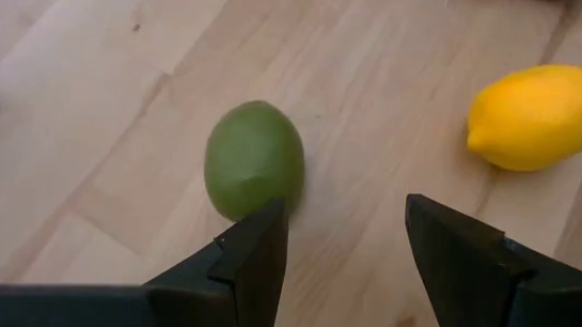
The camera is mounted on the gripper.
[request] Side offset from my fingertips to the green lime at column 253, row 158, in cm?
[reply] 3.6 cm left or so.
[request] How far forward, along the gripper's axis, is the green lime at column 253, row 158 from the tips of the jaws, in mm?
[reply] About 44 mm.
